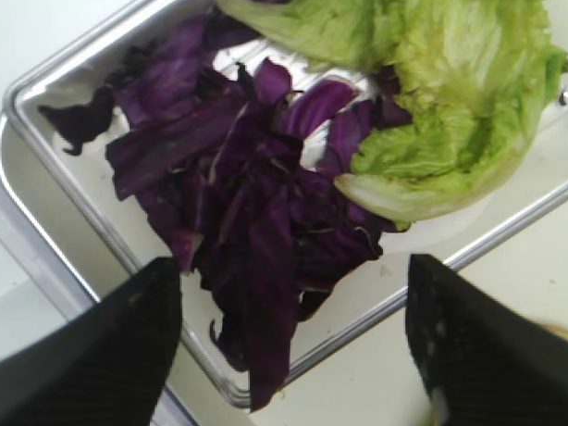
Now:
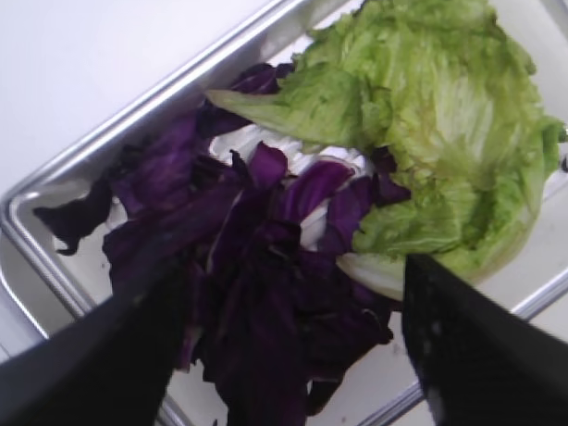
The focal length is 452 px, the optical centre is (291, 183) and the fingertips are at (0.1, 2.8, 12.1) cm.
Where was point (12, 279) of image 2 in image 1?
[13, 174]
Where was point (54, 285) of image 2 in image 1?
[60, 179]
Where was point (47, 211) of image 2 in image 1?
[51, 111]
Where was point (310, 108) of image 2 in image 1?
[320, 23]
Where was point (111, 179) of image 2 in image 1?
[113, 87]
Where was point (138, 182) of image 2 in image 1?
[143, 89]
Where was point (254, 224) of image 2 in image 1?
[257, 140]
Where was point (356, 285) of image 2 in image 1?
[352, 204]
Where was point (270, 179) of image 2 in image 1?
[274, 95]
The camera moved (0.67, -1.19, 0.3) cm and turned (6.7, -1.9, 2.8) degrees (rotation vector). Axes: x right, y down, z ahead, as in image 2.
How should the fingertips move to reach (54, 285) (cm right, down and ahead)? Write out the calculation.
In image 1: (60, 179)
Lens distortion: small
With the camera's turn undone = (60, 179) rotated by (-6.7, 1.9, -2.8) degrees = (78, 243)
Disparity in y = 243 - 285 = -42 px
Pixels from centre = 243 - 183 = 60 px
Depth = (focal length × move down - pixels from centre × move ahead) / disparity = (452 × (-1.19) - 60 × 0.3) / (-42) = (-537.88 - 18) / (-42) = -555.88 / (-42) = 13.2 cm
Right of the camera = (x - centre x) × depth / focal length = (54 - 291) × 13.2 / 452 = -6.9 cm
Down from the camera = (y - centre y) × depth / focal length = (285 - 183) × 13.2 / 452 = 3.0 cm
From the fingertips = (right, down, depth) - fingertips = (-6.9, 3.0, 13.2) - (0.1, 2.8, 12.1) = (-7.0, 0.2, 1.1) cm
Between the fingers? no
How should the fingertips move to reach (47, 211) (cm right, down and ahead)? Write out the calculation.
In image 1: (51, 111)
Lens distortion: small
With the camera's turn undone = (51, 111) rotated by (-6.7, 1.9, -2.8) degrees = (70, 176)
Disparity in y = 176 - 211 = -35 px
Pixels from centre = 176 - 183 = -7 px
Depth = (focal length × move down - pixels from centre × move ahead) / disparity = (452 × (-1.19) - (-7) × 0.3) / (-35) = (-537.88 - (-2.1)) / (-35) = -535.78 / (-35) = 15.3 cm
Right of the camera = (x - centre x) × depth / focal length = (47 - 291) × 15.3 / 452 = -8.3 cm
Down from the camera = (y - centre y) × depth / focal length = (211 - 183) × 15.3 / 452 = 0.9 cm
From the fingertips = (right, down, depth) - fingertips = (-8.3, 0.9, 15.3) - (0.1, 2.8, 12.1) = (-8.4, -1.9, 3.2) cm
Between the fingers? no
